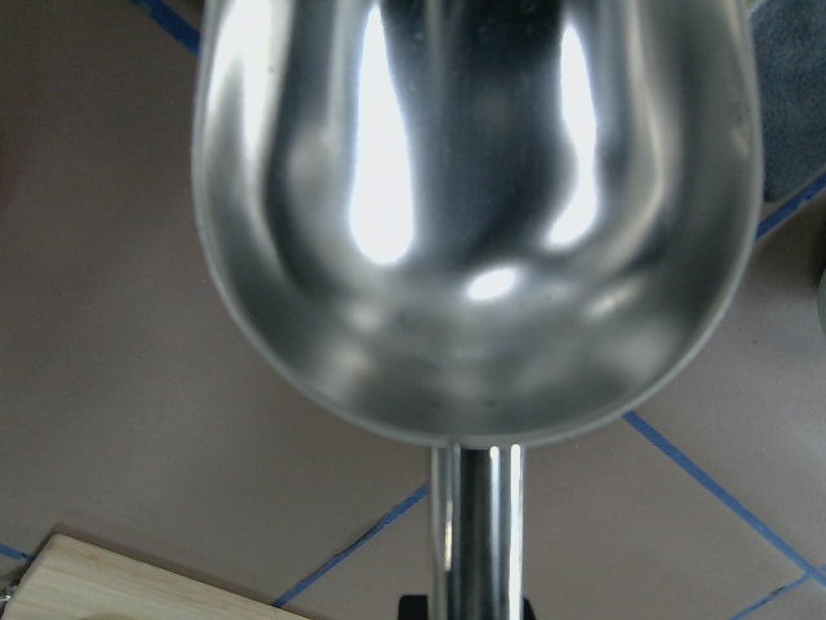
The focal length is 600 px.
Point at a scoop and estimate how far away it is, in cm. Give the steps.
Location: (478, 212)
Endpoints: (231, 310), (722, 310)
Size in pixels = 722 − 231 = 491 px
Actual size ≈ 10.2 cm
Depth = focal length × actual size / size in pixels = 600 × 10.2 / 491 = 12.5 cm
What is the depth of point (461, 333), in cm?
12.2
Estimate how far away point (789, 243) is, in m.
0.382
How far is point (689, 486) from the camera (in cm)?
50.1
